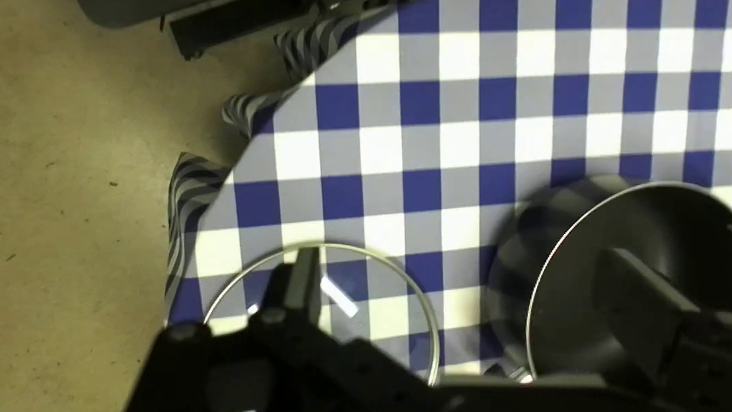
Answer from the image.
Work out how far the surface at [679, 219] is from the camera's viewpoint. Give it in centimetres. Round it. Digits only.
50
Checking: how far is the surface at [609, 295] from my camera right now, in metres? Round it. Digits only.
0.15
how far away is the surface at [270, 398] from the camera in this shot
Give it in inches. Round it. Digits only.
5
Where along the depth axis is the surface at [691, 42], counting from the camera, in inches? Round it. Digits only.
21
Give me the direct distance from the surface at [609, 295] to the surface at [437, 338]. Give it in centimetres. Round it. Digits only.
39
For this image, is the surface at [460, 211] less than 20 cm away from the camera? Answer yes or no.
No
